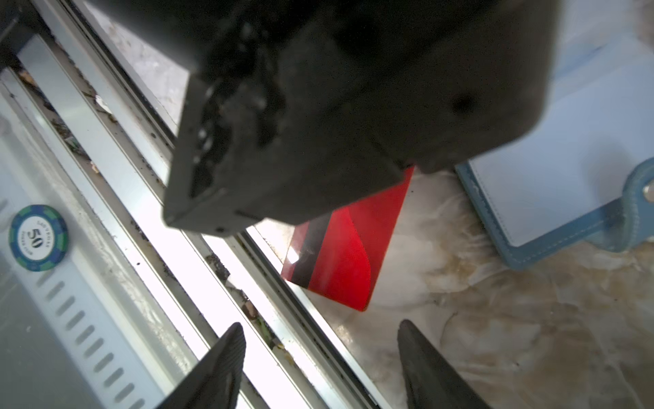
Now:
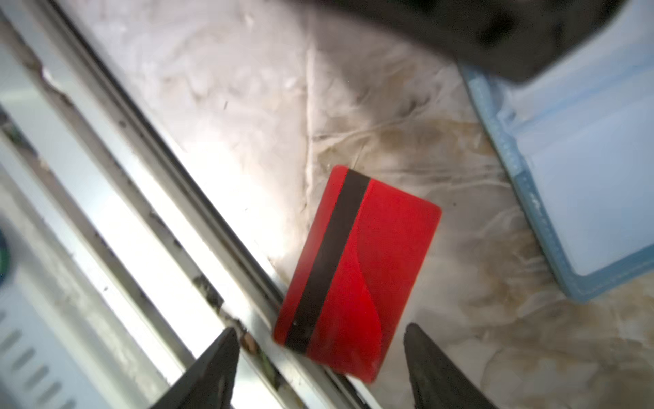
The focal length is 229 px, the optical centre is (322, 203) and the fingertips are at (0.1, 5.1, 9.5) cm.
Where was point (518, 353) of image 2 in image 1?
[471, 316]
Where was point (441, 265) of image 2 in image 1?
[404, 241]
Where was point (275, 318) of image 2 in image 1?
[272, 291]
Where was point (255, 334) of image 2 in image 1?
[254, 302]
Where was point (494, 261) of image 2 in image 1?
[447, 238]
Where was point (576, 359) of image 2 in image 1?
[521, 321]
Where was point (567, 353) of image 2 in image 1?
[512, 316]
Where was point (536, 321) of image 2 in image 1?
[485, 288]
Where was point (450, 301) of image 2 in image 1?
[412, 271]
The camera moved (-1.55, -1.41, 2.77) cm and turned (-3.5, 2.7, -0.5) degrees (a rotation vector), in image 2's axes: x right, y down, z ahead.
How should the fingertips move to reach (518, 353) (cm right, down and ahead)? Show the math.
Same point in image 1: (471, 316)
Lens distortion: small
Without the rotation = (471, 316) rotated by (3.5, -2.7, 0.5) degrees = (451, 297)
Parallax in x = 451 - 518 = -67 px
Pixels from centre = 451 - 322 = 129 px
Depth = (focal length * move right - pixels from centre * move ahead) / parallax = (229 * (-1.55) - 129 * 2.77) / (-67) = (-354.95 - 357.33) / (-67) = -712.28 / (-67) = 10.6 cm
Right of the camera ≈ 9.1 cm
Down from the camera ≈ 6.5 cm
From the fingertips = (right, down, depth) - fingertips = (9.1, 6.5, 10.6) - (0.1, 5.1, 9.5) = (9.0, 1.4, 1.1) cm
Between the fingers? no
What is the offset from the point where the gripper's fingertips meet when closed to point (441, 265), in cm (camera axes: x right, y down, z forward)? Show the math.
Same point in image 1: (404, 241)
Lens distortion: small
Without the rotation = (404, 241) rotated by (3.5, -2.7, 0.5) degrees = (391, 227)
Parallax in x = 391 - 441 = -50 px
Pixels from centre = 391 - 322 = 69 px
Depth = (focal length * move right - pixels from centre * move ahead) / parallax = (229 * (-1.55) - 69 * 2.77) / (-50) = (-354.95 - 191.13) / (-50) = -546.08 / (-50) = 10.9 cm
Right of the camera ≈ 5.7 cm
Down from the camera ≈ 2.8 cm
From the fingertips = (right, down, depth) - fingertips = (5.7, 2.8, 10.9) - (0.1, 5.1, 9.5) = (5.6, -2.3, 1.4) cm
Between the fingers? no
